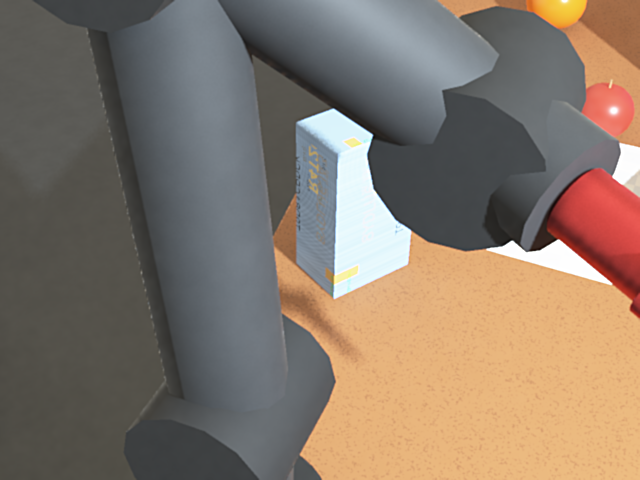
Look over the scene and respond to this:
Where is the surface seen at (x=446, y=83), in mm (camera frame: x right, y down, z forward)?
(65, -80, 485)

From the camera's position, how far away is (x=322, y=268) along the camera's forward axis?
0.918 metres

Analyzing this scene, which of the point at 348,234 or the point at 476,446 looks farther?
the point at 348,234

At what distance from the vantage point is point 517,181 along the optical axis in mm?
497

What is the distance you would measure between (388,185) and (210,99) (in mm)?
128

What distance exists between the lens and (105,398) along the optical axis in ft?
5.871

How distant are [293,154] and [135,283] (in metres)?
0.607

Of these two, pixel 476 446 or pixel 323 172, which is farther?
pixel 323 172

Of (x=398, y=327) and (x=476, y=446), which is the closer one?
(x=476, y=446)

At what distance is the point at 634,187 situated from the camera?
1.075 m

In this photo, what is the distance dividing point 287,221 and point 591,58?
0.560 m

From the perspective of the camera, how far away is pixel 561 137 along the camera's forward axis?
1.622 ft

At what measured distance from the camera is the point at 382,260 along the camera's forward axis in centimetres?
93.5

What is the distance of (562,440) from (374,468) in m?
0.161

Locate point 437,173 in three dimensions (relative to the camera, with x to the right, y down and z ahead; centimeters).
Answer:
(6.4, -3.6, 51.7)

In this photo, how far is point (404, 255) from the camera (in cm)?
95.3

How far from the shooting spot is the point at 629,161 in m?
1.116

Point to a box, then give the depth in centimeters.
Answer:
[341, 208], 85.7 centimeters
